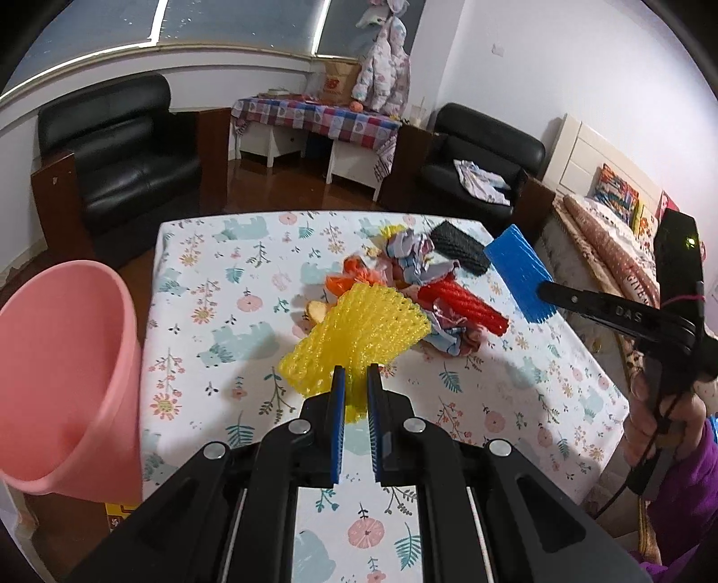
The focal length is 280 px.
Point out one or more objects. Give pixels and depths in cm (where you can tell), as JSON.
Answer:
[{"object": "bench", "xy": [211, 269], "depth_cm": 25.7}, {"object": "pink bin", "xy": [63, 377]}, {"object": "yellow foam net", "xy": [355, 341]}]

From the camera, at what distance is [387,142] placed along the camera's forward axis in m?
1.365

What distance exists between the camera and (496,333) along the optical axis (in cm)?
24.2

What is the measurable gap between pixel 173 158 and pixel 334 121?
0.980m

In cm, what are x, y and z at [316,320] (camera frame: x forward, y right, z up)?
(22.8, -3.4, -1.3)

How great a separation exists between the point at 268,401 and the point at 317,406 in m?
0.104

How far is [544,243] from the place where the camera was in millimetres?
1141

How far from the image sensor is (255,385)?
7.37 inches

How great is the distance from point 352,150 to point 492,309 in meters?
1.631

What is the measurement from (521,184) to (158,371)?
64.71 inches

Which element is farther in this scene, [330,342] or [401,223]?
[401,223]

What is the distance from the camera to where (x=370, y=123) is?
4.444 ft

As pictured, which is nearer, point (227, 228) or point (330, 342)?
point (330, 342)

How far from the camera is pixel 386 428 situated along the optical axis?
79 millimetres

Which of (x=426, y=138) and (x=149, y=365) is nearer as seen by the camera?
(x=149, y=365)

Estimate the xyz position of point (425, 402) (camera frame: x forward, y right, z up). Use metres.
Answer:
(0.207, 0.054, -0.078)

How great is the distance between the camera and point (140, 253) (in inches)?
34.69

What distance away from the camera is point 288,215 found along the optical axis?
0.340m
